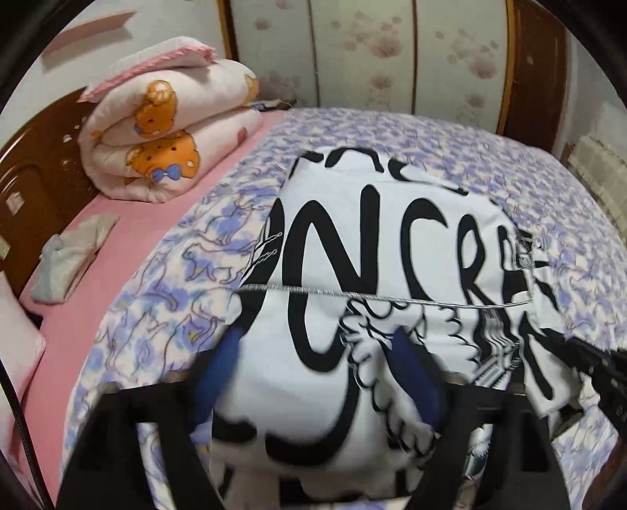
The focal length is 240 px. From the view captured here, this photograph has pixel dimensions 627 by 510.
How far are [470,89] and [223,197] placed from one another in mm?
1708

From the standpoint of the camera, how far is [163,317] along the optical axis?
0.342 metres

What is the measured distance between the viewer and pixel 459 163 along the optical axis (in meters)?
0.638

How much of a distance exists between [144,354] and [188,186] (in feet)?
1.719

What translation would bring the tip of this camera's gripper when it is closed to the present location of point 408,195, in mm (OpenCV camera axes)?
(81, -93, 52)

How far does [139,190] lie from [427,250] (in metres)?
0.826

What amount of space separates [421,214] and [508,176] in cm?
77.4

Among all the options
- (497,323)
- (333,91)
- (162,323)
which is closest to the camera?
(497,323)

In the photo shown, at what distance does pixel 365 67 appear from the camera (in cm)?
119.7

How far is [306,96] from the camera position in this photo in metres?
1.542

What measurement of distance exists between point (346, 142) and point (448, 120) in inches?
47.03

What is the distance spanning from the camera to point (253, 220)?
1.609 ft

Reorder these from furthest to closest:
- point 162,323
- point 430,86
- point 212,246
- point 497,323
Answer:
point 430,86
point 212,246
point 162,323
point 497,323

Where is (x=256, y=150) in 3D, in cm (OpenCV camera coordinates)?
(-20.2, -41.9, 78.6)

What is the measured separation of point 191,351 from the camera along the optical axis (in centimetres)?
30.6

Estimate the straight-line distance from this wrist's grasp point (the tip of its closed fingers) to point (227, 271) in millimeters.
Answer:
315

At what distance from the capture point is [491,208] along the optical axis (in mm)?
189

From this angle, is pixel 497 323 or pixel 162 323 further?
pixel 162 323

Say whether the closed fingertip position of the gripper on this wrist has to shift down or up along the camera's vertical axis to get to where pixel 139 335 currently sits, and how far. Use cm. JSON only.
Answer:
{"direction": "down", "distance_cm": 8.4}

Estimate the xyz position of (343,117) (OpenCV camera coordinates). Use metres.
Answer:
(0.150, -0.704, 0.979)

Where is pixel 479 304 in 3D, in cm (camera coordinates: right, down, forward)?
(12.9, 3.0, 15.0)

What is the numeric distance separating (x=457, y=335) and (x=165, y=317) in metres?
0.403

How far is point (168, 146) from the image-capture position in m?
0.565

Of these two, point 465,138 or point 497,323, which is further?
point 465,138

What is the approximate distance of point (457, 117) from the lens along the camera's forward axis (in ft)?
4.084

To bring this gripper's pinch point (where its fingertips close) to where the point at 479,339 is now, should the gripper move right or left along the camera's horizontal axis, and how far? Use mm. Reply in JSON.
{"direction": "right", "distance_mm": 120}

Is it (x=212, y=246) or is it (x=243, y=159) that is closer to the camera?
(x=212, y=246)
